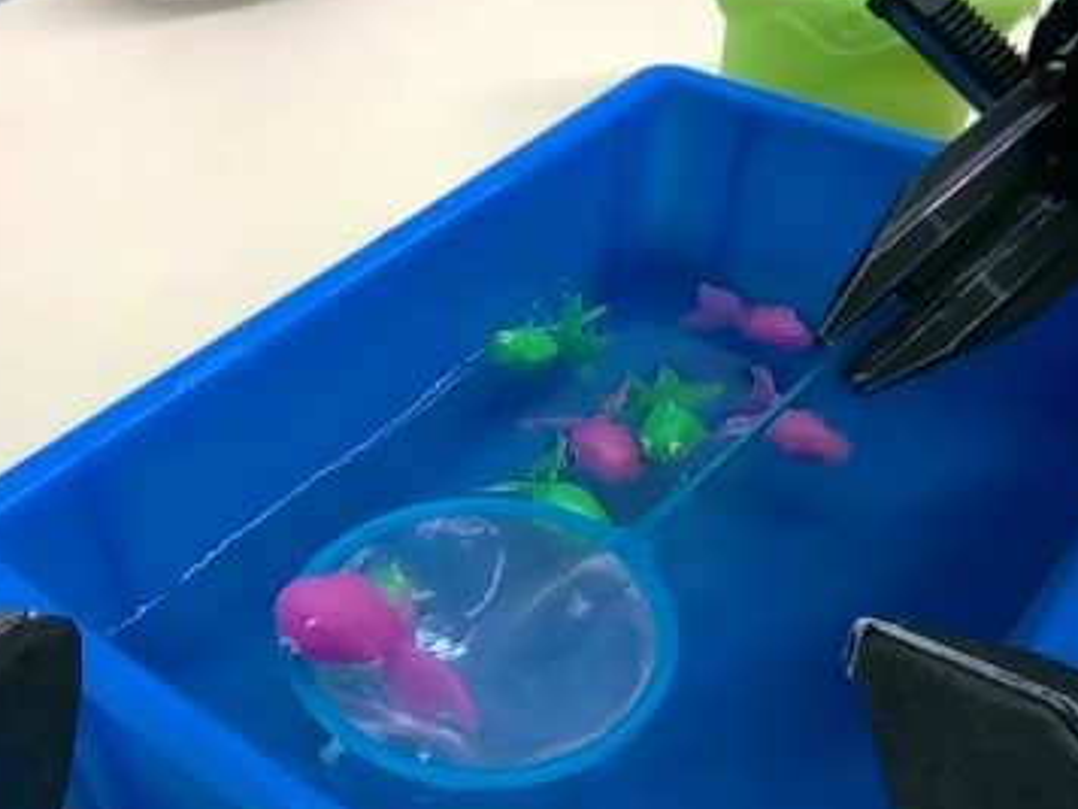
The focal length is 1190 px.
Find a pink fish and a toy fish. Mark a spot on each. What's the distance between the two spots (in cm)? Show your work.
Pink fish: pixel (794, 434), depth ≈ 33.5 cm
Toy fish: pixel (528, 346), depth ≈ 35.1 cm
Difference in the image plane ≈ 7.9 cm
Depth difference = 35.1 - 33.5 = 1.6 cm
Distance = sqrt(difference in the image plane^2 + depth difference^2) = sqrt(7.9^2 + 1.6^2) = 8.1 cm
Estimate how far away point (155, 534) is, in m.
0.274
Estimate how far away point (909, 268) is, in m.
0.229
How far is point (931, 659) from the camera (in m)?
0.088
